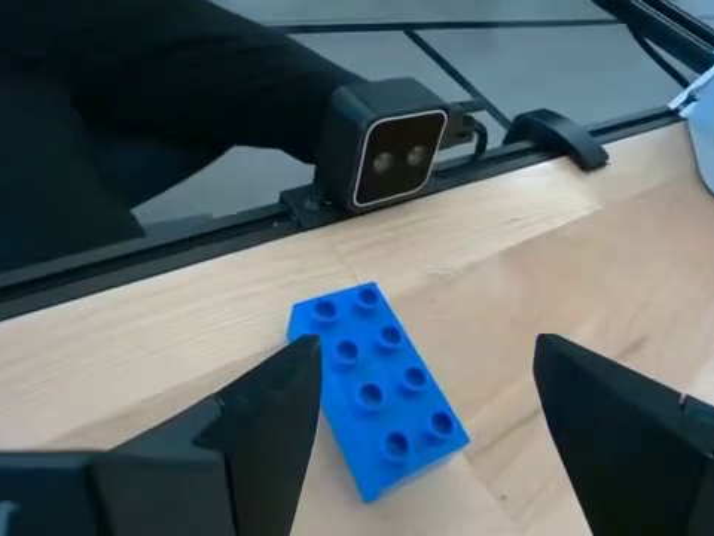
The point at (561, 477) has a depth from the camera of 16.9 cm.
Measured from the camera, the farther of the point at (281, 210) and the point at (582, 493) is the point at (281, 210).
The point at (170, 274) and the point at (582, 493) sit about 16.1 cm from each other.
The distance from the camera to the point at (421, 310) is 20.6 cm.
